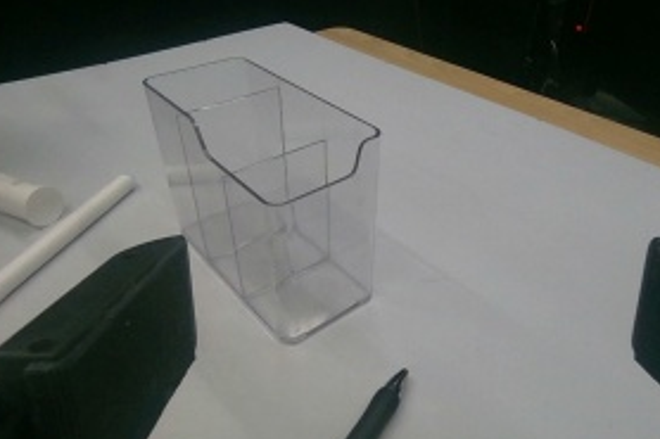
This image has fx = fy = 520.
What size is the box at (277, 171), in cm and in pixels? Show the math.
True span ≈ 15.5 cm
Edge pixels: (250, 62), (316, 329)
Apparent span = sqrt((316 - 250)^2 + (329 - 62)^2) = 275 px
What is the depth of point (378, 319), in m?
0.28
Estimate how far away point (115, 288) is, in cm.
7.3
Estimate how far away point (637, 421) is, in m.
0.23
